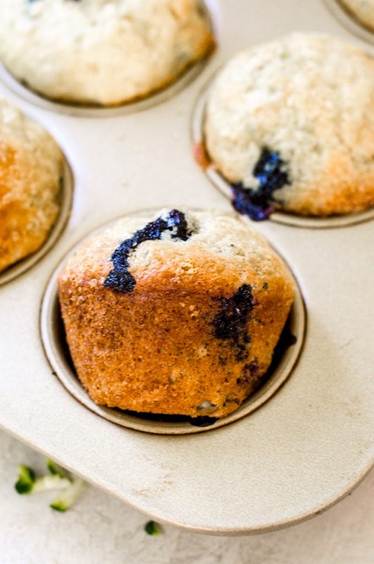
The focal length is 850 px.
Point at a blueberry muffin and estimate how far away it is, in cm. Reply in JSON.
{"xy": [174, 312], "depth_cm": 21.8}
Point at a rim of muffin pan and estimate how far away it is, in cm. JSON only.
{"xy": [155, 420], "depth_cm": 23.1}
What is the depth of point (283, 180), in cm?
26.3
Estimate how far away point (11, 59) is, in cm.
29.1
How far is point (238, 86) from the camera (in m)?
0.274
